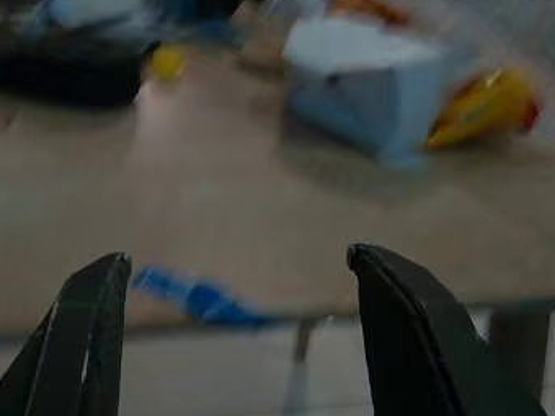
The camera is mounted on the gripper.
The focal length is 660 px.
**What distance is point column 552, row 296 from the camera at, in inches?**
13.6 in

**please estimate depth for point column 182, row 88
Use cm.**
51.9 cm

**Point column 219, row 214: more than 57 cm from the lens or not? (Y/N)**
N

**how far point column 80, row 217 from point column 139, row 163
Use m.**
0.071 m

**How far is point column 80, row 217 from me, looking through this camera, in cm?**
33.8 cm

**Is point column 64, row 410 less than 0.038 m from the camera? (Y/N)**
N

